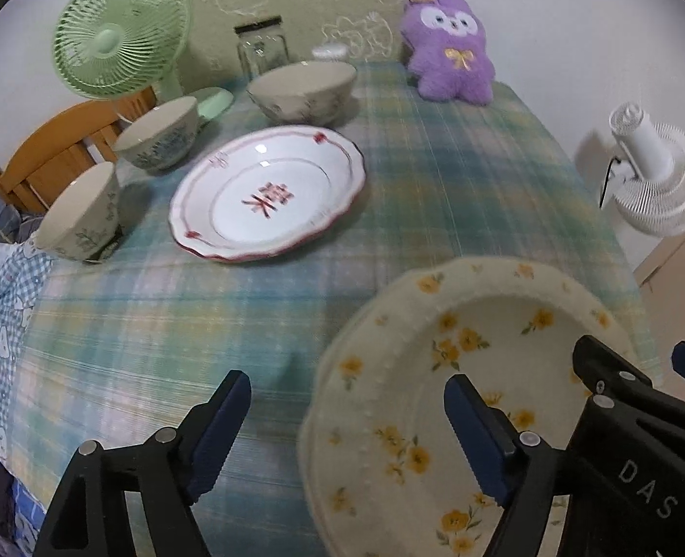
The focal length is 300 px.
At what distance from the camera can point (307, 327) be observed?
20.3cm

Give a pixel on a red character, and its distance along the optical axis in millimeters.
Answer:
(270, 193), 272 millimeters

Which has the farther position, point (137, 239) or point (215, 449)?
point (137, 239)

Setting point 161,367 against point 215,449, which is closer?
point 215,449

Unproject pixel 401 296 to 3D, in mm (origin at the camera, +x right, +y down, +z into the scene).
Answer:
(32, 10, 163)

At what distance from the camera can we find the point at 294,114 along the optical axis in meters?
0.287

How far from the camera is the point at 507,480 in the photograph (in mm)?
56

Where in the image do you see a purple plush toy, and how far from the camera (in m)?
(450, 47), 0.321 m

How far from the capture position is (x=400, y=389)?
0.477 feet

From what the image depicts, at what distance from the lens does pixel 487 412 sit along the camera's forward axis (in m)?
0.080

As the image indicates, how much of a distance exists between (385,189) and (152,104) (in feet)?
1.969

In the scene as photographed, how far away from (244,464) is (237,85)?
61.5 centimetres

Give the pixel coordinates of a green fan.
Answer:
(119,35)

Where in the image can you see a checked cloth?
(2, 296)

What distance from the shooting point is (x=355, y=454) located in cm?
11.9

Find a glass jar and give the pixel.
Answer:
(262, 47)

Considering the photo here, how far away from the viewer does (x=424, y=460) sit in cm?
13.6

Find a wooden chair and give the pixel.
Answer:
(55, 159)

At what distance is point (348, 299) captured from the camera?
0.695ft

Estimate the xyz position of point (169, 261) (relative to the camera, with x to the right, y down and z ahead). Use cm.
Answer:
(-16.2, -1.8, 24.8)

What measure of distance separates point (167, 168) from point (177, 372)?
292 millimetres

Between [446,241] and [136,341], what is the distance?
0.273m

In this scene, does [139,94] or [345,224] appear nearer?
[345,224]
